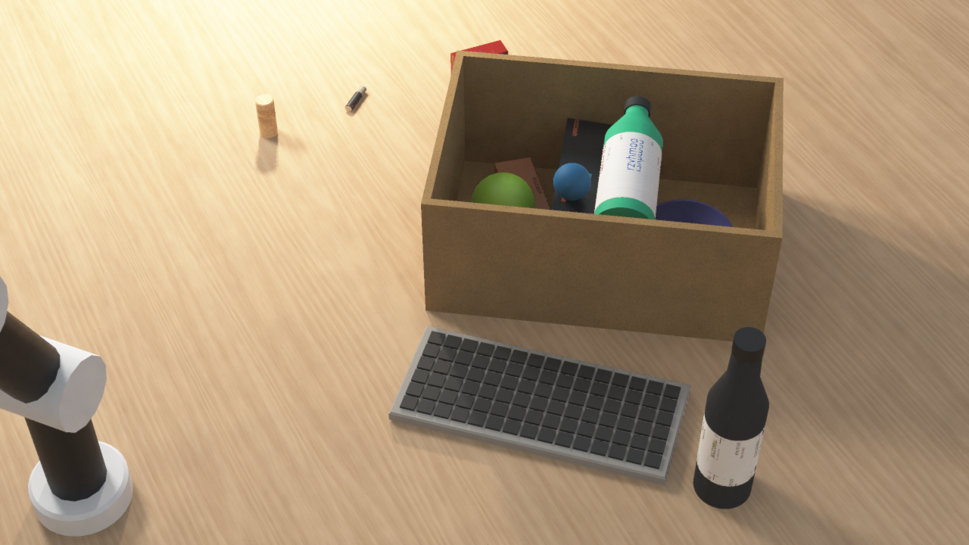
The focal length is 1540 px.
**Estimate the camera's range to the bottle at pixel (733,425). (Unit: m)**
1.48

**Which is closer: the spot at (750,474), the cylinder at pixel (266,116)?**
spot at (750,474)

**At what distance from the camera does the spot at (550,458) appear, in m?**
1.62

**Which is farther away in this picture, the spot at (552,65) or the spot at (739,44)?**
spot at (739,44)

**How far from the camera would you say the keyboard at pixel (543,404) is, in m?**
1.65

